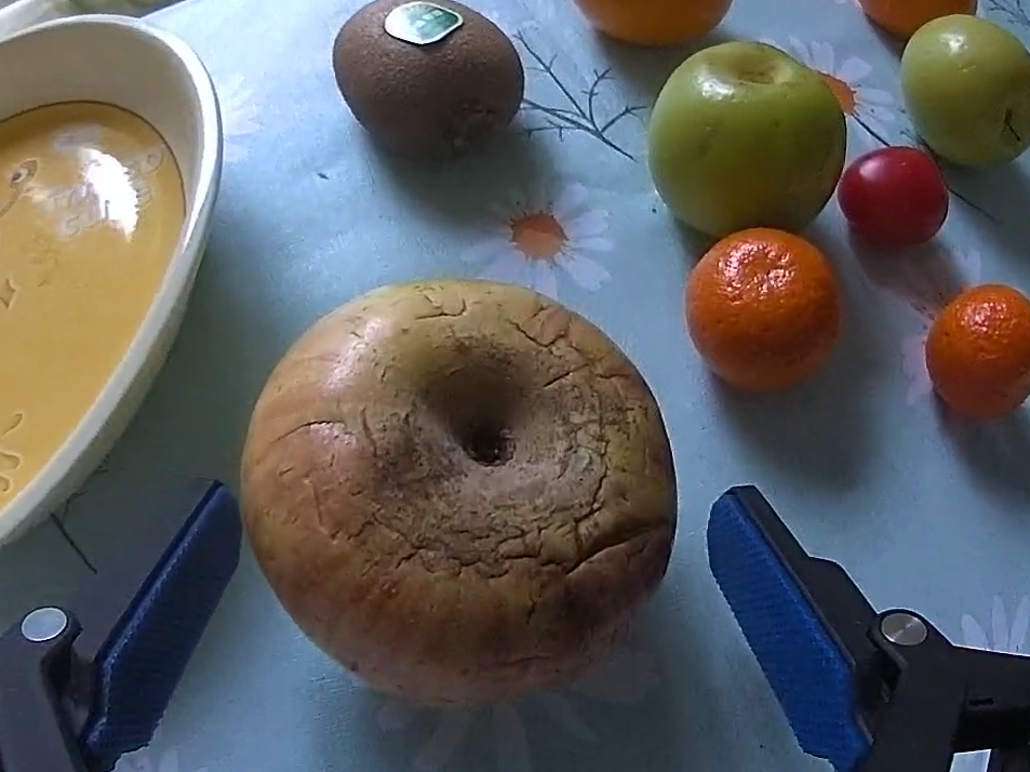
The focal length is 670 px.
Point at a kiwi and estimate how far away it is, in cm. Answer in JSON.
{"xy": [427, 76], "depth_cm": 16.7}
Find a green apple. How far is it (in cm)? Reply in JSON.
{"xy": [747, 136], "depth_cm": 14.0}
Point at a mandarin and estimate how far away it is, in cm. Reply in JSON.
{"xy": [762, 307], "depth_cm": 13.1}
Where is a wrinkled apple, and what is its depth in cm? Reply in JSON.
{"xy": [457, 488], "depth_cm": 8.7}
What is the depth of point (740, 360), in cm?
13.6
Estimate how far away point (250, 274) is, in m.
0.175
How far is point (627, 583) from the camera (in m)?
0.085
